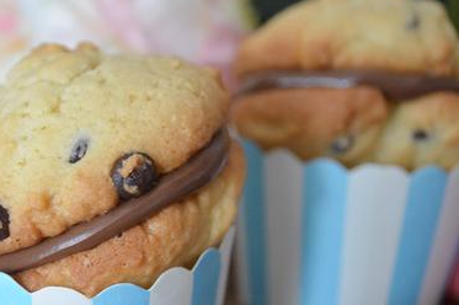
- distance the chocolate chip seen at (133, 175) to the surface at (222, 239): 32mm.
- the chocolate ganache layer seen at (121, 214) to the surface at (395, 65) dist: 96mm.
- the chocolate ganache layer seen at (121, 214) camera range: 254mm.
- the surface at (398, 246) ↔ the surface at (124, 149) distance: 101mm.
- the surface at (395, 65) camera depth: 312mm.
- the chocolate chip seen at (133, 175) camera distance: 251mm.
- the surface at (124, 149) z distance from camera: 255mm.
